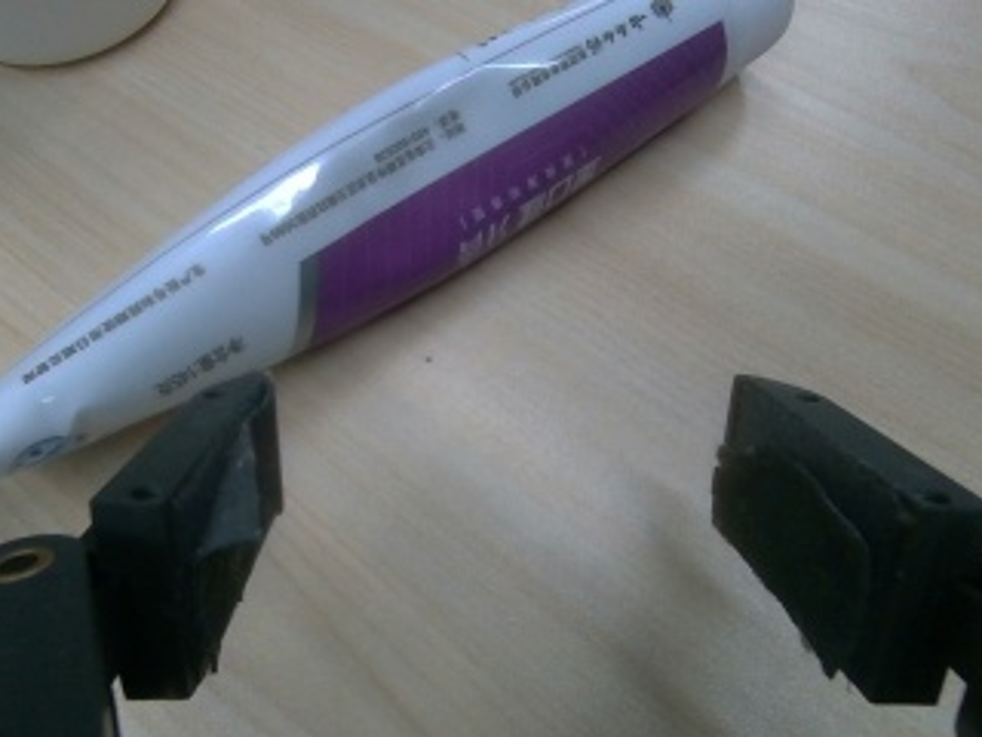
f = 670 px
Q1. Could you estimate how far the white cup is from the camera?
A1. ~17cm

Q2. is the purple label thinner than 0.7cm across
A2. Nope

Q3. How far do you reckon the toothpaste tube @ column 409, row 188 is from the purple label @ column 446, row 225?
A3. ~1cm

